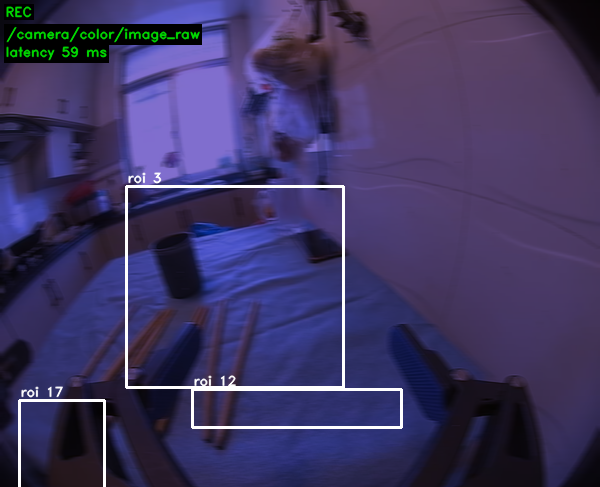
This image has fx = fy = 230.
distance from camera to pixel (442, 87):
24.5 centimetres
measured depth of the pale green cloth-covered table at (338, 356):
24.2 centimetres
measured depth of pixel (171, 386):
7.2 centimetres
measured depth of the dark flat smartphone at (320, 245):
51.0 centimetres
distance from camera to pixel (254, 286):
40.0 centimetres
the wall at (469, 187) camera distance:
27.9 centimetres
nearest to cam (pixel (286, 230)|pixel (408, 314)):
pixel (408, 314)
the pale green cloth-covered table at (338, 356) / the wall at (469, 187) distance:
32.4 centimetres
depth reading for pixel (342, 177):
69.7 centimetres
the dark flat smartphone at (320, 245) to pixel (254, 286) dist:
18.4 centimetres
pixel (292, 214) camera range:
61.2 centimetres
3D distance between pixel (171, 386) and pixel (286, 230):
57.0 centimetres
